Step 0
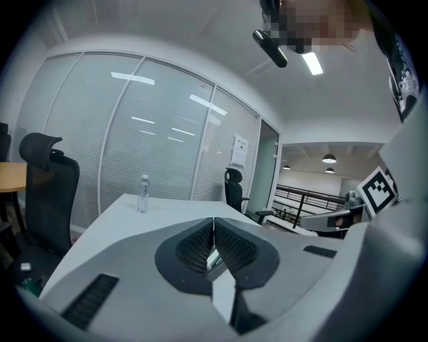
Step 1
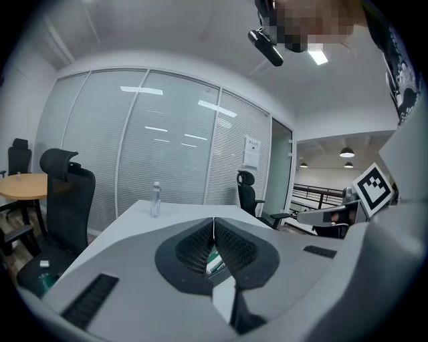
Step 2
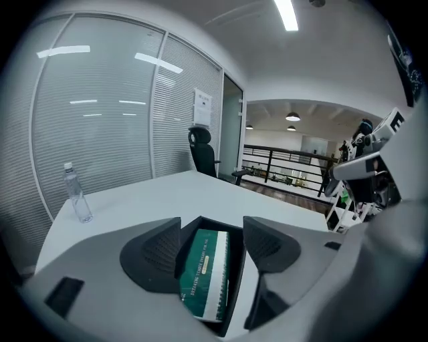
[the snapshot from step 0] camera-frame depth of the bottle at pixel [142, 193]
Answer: approx. 51.2 centimeters
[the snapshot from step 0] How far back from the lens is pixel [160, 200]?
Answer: approx. 78.7 centimeters
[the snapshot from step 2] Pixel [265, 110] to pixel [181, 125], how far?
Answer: approx. 321.5 centimeters
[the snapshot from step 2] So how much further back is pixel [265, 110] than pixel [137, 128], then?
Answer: approx. 220.1 centimeters
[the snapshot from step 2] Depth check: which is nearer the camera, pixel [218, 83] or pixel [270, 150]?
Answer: pixel [218, 83]
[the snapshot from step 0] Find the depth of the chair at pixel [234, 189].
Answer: approx. 110.1 centimeters
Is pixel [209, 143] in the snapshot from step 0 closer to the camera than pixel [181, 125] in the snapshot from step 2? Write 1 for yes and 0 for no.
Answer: 0
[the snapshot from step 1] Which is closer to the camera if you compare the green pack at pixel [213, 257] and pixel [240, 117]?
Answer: the green pack at pixel [213, 257]
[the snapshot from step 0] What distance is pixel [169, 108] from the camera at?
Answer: approx. 103.3 centimeters
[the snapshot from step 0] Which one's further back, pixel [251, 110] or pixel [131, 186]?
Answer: pixel [251, 110]
